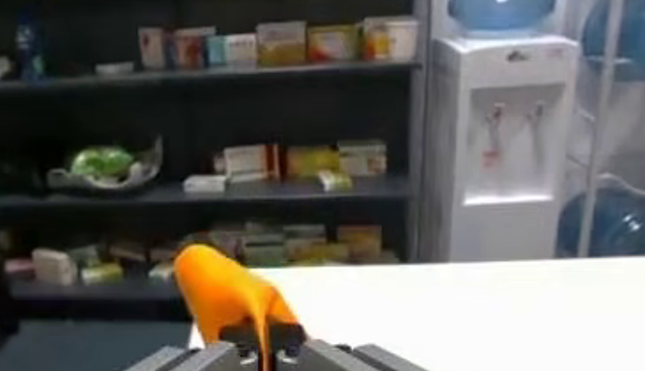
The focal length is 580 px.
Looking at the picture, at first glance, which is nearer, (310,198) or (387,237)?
(310,198)

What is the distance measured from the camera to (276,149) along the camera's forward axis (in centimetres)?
190.6

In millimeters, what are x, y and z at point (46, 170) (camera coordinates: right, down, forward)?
(-963, -54, 1918)

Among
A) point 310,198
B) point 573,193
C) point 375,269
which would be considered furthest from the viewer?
point 573,193

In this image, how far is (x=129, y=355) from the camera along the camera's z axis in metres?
1.75

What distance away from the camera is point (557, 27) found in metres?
1.91

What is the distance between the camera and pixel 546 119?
1.65 meters

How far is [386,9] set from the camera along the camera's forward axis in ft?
6.22

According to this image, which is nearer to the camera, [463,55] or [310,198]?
[463,55]

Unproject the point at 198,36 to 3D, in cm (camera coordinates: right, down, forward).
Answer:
(-39.2, -47.0, 181.0)

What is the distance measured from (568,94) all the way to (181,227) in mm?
1265

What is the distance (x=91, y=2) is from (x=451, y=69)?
3.769 feet

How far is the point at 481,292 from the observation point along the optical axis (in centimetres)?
62.7

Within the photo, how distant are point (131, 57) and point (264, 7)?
1.554ft

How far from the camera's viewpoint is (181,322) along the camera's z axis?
6.343ft

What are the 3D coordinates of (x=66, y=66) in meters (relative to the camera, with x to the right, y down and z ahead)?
(-0.872, -0.408, 1.882)

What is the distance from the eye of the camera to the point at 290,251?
6.475 ft

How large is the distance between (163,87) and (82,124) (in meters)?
0.33

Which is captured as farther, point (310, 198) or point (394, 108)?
point (394, 108)

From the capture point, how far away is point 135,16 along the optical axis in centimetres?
185.5

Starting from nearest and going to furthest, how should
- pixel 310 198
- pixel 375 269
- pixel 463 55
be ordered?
pixel 375 269, pixel 463 55, pixel 310 198

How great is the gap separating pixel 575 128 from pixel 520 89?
0.51m

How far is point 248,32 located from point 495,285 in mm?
1454
